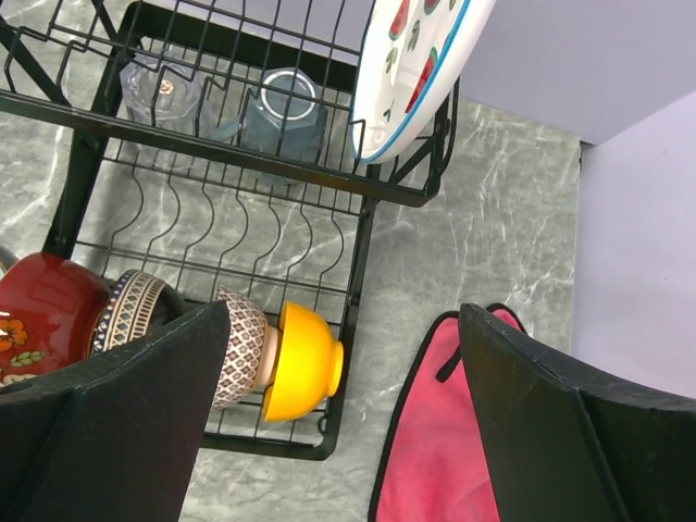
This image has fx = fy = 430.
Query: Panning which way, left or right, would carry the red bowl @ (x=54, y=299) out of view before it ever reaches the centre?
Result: right
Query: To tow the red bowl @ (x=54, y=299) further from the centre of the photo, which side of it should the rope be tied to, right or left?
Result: left
